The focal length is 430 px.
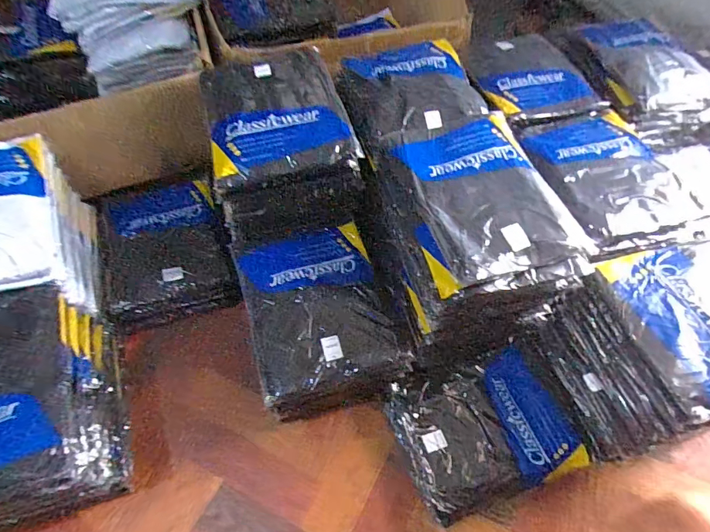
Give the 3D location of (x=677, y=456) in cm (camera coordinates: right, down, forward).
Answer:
(55.7, 33.0, 74.7)

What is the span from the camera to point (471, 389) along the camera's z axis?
2.373 ft

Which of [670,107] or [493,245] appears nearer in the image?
[493,245]

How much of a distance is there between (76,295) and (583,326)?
0.807 metres

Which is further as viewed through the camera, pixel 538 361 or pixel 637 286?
pixel 538 361

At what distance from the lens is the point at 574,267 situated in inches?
22.92

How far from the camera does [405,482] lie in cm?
68.9

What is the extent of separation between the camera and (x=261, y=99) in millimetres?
707

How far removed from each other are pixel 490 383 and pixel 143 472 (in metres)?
0.578

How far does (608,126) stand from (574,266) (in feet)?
1.217

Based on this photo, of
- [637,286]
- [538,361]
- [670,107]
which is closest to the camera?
[637,286]

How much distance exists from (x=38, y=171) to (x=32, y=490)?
479 millimetres

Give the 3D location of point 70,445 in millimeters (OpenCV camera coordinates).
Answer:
(-360, 228, 547)

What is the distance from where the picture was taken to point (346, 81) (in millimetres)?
740

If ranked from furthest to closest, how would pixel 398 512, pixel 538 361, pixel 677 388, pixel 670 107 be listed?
pixel 670 107, pixel 538 361, pixel 398 512, pixel 677 388

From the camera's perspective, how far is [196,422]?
732mm

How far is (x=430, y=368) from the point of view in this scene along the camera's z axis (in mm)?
726

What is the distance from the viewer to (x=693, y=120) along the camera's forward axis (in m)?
0.926

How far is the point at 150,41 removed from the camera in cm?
91.9

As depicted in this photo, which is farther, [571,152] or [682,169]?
[682,169]

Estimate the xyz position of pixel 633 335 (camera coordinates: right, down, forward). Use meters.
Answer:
(0.347, 0.087, 0.538)

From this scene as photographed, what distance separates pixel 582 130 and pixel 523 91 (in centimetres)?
13.8

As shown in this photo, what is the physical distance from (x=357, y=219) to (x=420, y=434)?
1.226ft
